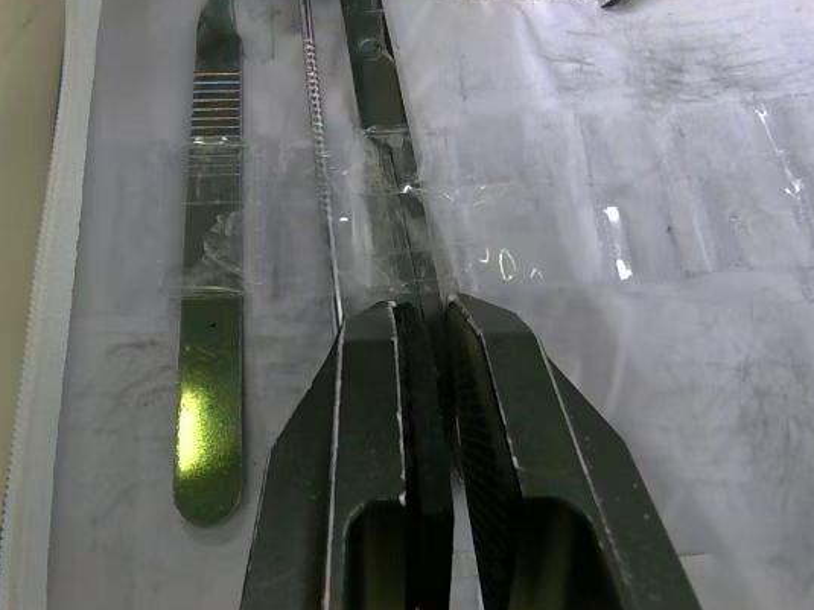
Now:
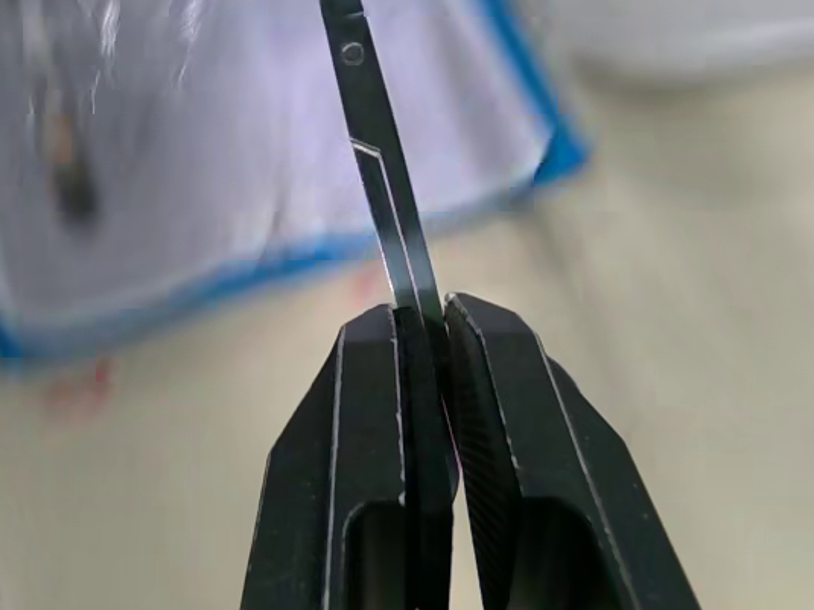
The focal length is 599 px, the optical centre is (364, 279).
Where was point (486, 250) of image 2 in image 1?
out of view
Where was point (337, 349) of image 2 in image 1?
on the gripper
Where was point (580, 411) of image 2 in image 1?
on the gripper
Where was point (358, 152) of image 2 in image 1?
moved
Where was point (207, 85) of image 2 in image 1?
[505, 218]
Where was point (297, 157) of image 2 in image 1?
[649, 404]
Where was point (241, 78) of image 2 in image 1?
[567, 221]
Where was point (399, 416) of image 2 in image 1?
on the gripper
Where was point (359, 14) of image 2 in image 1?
moved
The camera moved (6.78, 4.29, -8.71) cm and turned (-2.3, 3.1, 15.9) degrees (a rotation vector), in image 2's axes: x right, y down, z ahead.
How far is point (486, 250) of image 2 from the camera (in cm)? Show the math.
In image 1: out of view, so can't triangulate
Depth by eye ≈ 18.5 cm
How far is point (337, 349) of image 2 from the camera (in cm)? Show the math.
In image 1: it moves with the camera, so can't triangulate
Depth by eye ≈ 7.6 cm
